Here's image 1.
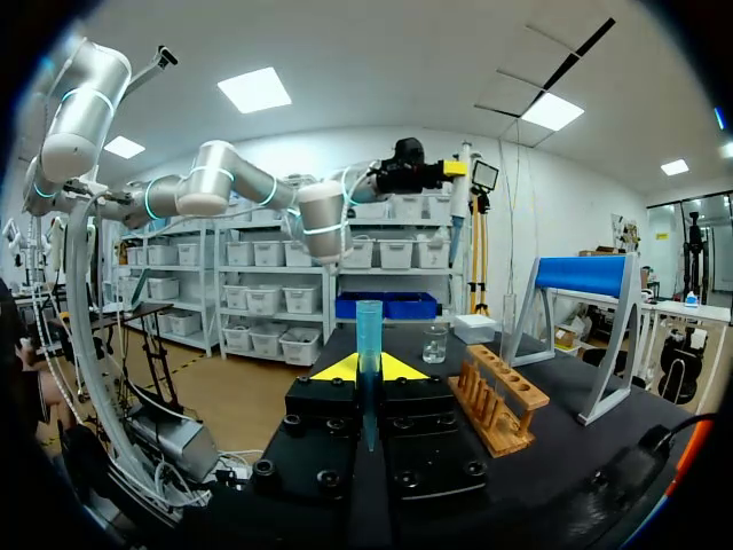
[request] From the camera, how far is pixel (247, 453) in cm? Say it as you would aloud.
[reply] eighty-eight centimetres
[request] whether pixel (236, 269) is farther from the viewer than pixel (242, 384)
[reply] yes
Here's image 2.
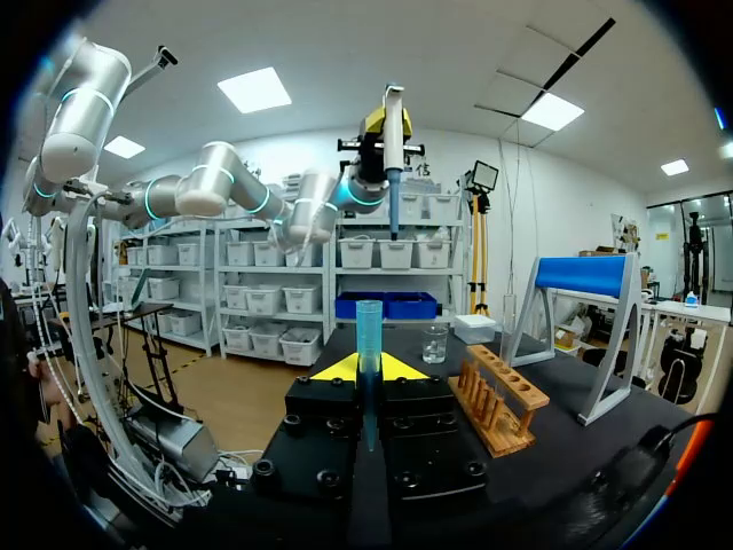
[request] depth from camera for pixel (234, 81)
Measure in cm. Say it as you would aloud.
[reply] one hundred forty-one centimetres
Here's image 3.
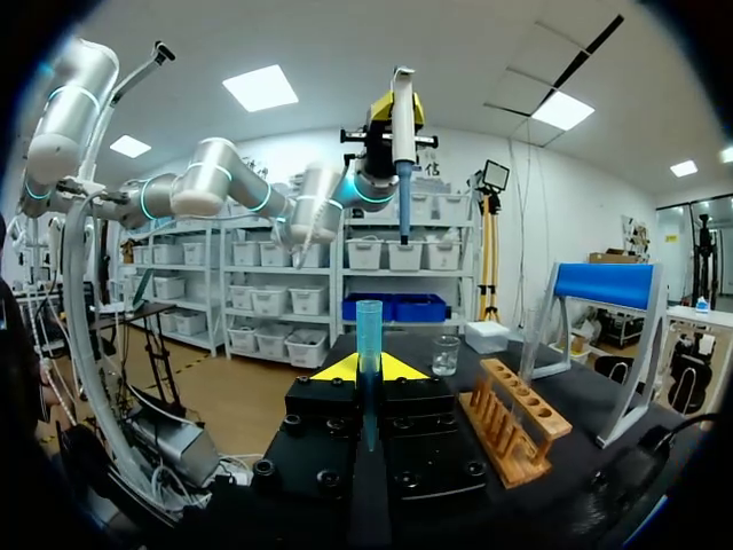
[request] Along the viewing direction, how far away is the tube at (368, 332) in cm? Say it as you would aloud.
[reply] ten centimetres
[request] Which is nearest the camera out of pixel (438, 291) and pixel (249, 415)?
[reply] pixel (249, 415)
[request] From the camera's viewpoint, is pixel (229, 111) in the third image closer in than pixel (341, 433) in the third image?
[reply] no
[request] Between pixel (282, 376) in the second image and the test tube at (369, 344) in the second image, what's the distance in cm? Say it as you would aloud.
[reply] two hundred thirteen centimetres
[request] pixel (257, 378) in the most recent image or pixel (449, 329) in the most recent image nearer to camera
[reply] pixel (257, 378) in the most recent image
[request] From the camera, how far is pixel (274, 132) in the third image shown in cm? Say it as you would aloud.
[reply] two hundred fifty-four centimetres
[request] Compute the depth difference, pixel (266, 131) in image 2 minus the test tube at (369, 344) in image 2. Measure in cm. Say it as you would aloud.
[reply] two hundred thirty-nine centimetres
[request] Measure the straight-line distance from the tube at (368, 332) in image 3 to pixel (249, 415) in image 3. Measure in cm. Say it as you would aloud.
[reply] one hundred seventy centimetres
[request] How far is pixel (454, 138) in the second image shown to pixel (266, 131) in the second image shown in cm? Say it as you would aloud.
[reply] two hundred thirty-four centimetres
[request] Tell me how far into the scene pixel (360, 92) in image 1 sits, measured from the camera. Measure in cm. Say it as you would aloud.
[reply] one hundred eighty-nine centimetres
